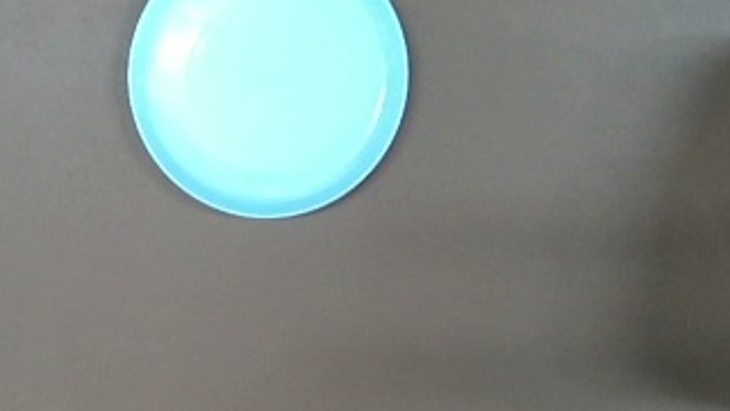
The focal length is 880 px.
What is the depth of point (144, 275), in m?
0.632
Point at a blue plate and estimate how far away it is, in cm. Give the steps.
Pixel: (269, 55)
Edges: (128, 74), (408, 74)
Apparent size = 408 - 128 = 280 px
True size ≈ 18.6 cm
Distance = focal length * true size / apparent size = 880 * 18.6 / 280 = 58.5 cm
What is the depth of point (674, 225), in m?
0.605
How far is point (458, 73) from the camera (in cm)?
59.2
